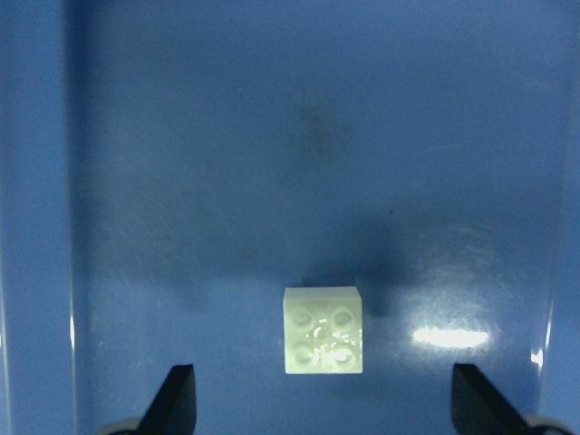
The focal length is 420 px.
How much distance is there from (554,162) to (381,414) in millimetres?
137

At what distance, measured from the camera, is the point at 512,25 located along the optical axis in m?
0.174

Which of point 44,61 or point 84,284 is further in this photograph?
point 84,284

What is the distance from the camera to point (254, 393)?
0.199 m

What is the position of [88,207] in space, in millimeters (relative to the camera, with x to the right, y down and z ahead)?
(-92, -6, 190)

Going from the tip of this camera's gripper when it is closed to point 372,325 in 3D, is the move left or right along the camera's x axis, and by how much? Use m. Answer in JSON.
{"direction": "right", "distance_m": 0.024}

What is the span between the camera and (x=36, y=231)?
17.6cm

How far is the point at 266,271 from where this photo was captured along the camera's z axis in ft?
0.626

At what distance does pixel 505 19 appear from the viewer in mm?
174

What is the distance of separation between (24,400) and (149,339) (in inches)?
2.13

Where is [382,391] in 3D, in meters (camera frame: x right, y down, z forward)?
(0.042, 0.081, 0.196)

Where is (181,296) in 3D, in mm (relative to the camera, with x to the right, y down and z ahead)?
(-51, 36, 194)

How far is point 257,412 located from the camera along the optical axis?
20.0 cm

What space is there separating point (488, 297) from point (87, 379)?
0.191 m

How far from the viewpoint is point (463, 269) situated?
18.7 cm

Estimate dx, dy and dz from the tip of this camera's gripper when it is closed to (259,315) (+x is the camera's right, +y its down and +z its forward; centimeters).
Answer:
(-2.8, -1.3, 3.4)

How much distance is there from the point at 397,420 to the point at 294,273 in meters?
0.086

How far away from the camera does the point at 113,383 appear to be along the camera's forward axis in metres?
0.201

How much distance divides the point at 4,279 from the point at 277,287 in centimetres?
10.9

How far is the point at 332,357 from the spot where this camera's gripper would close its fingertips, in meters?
0.014

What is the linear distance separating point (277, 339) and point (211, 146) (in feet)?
0.305

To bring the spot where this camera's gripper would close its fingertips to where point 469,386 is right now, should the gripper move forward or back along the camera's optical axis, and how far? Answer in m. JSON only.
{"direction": "back", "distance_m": 0.030}

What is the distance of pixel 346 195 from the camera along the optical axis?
0.607 ft
